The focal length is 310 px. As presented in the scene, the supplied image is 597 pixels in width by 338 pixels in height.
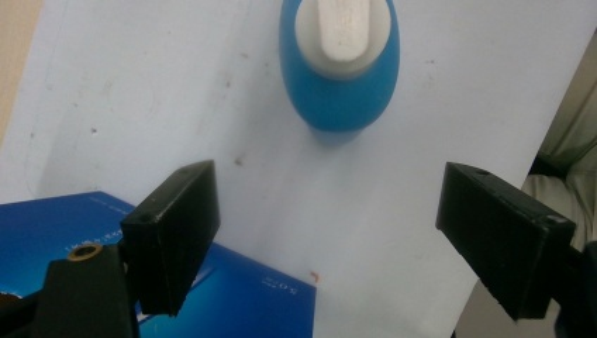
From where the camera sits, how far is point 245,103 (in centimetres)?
29.7

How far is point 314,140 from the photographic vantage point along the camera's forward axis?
295 mm

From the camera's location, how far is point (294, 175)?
0.979 feet

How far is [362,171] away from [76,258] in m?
0.253

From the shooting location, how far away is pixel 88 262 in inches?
2.50

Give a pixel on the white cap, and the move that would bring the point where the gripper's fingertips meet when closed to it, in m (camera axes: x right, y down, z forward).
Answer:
[341, 31], offset (0.004, -0.050, -0.019)

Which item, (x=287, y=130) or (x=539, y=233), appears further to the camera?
(x=287, y=130)

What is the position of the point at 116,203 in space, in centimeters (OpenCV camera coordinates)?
(-18.0, 3.4, 29.9)

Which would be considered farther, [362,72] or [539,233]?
[362,72]

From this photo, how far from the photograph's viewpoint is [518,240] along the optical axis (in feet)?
0.234

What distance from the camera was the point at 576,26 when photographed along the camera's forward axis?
269 mm

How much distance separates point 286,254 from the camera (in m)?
0.305

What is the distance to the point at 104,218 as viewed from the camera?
260 millimetres

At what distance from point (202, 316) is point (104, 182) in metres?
0.198

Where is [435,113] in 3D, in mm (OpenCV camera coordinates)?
(128, -52, 284)

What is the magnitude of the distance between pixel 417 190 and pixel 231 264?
18.8 cm

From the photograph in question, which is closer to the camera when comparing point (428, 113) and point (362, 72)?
point (362, 72)

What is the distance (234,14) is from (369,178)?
0.203 meters
